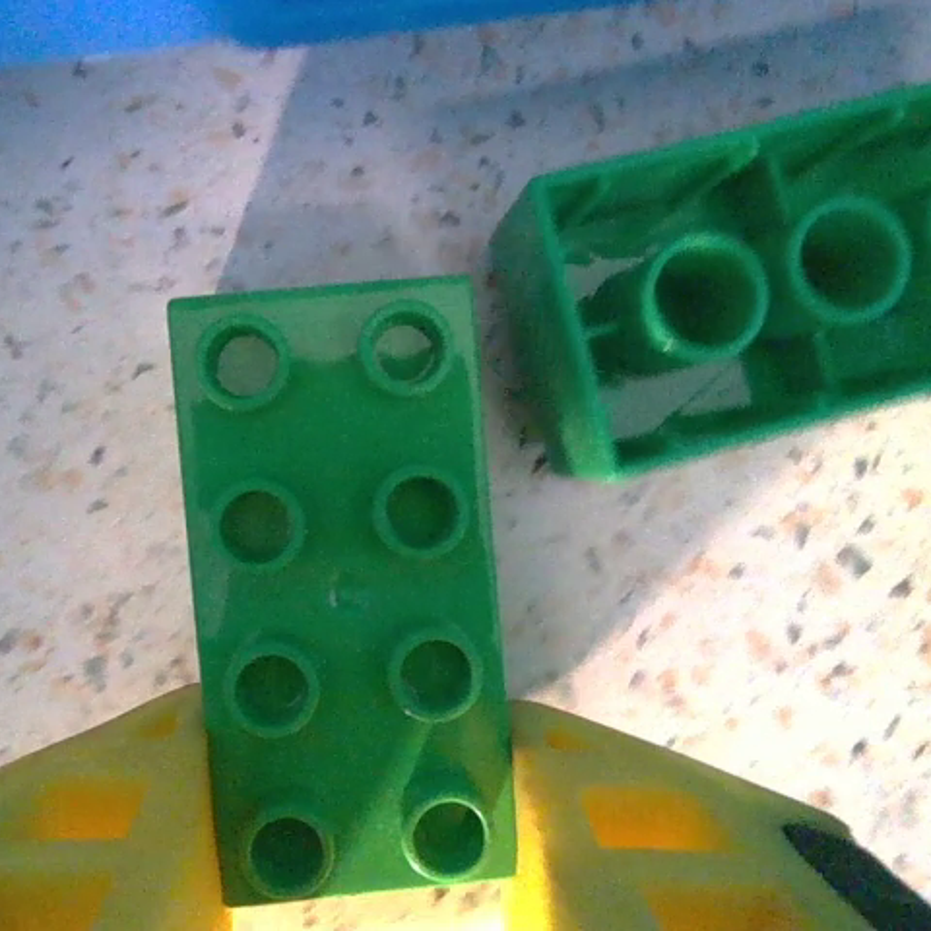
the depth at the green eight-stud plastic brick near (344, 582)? 7.7 centimeters.
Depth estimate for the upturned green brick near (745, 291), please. 7.8 centimeters.
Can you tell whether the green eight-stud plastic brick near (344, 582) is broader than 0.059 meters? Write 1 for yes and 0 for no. 0
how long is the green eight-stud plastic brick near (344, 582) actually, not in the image 6.2 centimeters.
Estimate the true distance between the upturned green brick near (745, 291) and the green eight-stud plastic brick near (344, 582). 5.2 centimeters.
